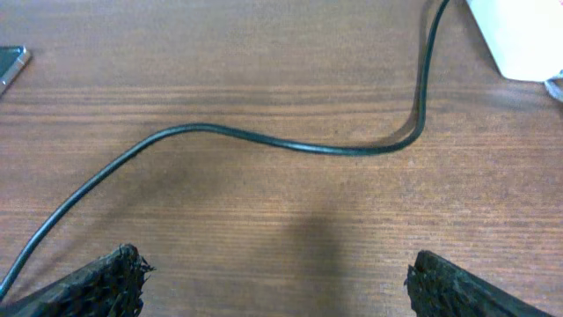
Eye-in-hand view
The spot at (521, 63) is at a depth of seven inches.
The z-distance from the camera to the spot at (236, 45) is nine inches.
The spot at (536, 170) has a depth from the camera of six inches.
Depth comparison of the spot at (484, 128) and the spot at (428, 222): the farther is the spot at (484, 128).
From where the picture was taken, the spot at (153, 277) is about six inches away.
The z-distance from the camera to the spot at (194, 73) is nine inches.
The segment joining the spot at (484, 128) and the spot at (194, 73) has a length of eight inches.
